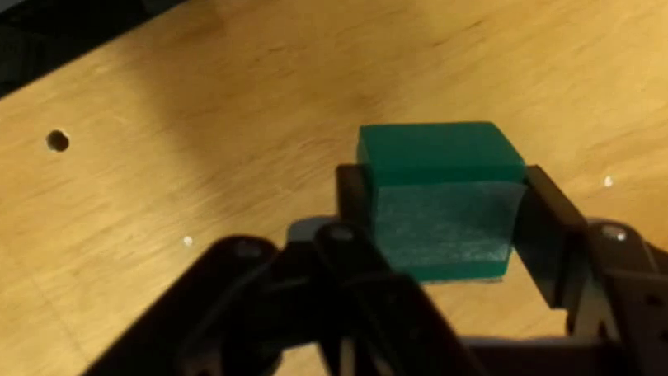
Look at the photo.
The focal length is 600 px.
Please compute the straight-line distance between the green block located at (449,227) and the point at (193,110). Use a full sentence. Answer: The distance of the green block located at (449,227) from the point at (193,110) is about 5.5 inches.
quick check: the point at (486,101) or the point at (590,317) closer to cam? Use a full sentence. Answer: The nearer to the camera, of the point at (486,101) and the point at (590,317), is the point at (590,317).
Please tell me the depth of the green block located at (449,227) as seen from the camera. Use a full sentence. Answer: From where the picture was taken, the green block located at (449,227) is about 6.2 inches away.
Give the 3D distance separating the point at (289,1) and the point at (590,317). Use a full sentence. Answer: Measured in 3D, the distance from the point at (289,1) to the point at (590,317) is 7.3 inches.
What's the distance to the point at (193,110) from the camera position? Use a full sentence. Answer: Along the camera's viewing axis, the point at (193,110) is 10.1 inches out.
